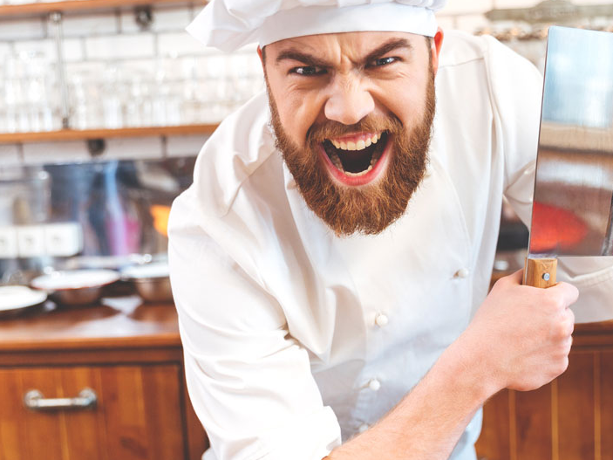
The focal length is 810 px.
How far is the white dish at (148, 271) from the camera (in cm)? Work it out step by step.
Edge pixels: (120, 272), (169, 269)
Actual size ≈ 16.6 cm
Size in pixels = √((169 - 120)² + (272 - 269)²) = 49 px
Depth = focal length · actual size / size in pixels = 810 · 16.6 / 49 = 274.4 cm
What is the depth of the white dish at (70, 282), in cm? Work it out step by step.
Edge pixels: (31, 285), (119, 273)
Actual size ≈ 30.4 cm
Size in pixels = √((119 - 31)² + (285 - 273)²) = 89 px
Depth = focal length · actual size / size in pixels = 810 · 30.4 / 89 = 276.7 cm
